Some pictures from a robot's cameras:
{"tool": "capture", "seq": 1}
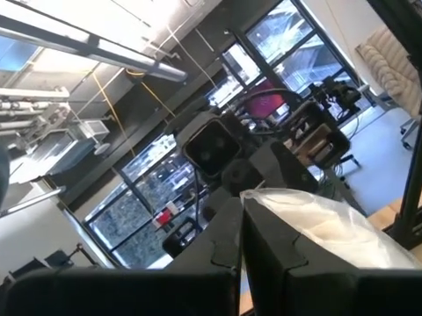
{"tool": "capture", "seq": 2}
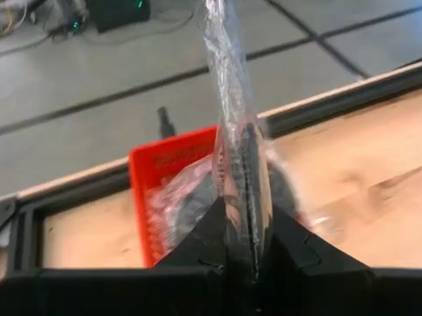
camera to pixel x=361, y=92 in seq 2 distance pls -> ~0.3 meters
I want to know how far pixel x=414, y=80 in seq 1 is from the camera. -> ~2.4 meters
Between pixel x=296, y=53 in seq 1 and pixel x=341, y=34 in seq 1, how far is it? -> ~0.6 meters
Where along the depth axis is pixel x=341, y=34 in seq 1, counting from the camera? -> ~3.9 meters
